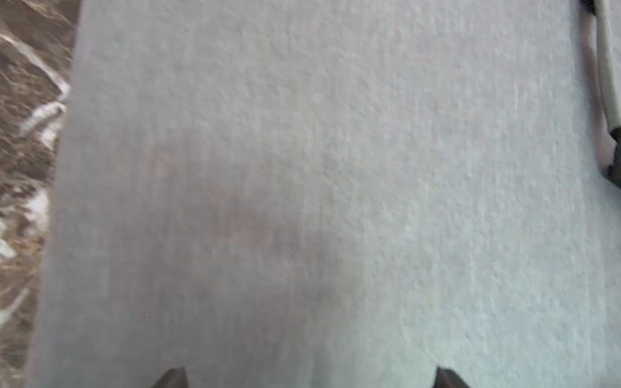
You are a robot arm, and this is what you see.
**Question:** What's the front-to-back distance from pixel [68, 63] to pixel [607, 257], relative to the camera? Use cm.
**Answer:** 4.3

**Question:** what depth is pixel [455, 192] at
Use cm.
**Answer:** 15.2

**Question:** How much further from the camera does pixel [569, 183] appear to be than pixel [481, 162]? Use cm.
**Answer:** 2.6

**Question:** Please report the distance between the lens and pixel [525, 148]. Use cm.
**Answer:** 17.1

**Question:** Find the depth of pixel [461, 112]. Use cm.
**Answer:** 15.9

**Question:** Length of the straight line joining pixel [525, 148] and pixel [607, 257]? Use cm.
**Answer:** 8.5

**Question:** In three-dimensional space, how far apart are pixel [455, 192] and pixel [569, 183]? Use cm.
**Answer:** 8.2

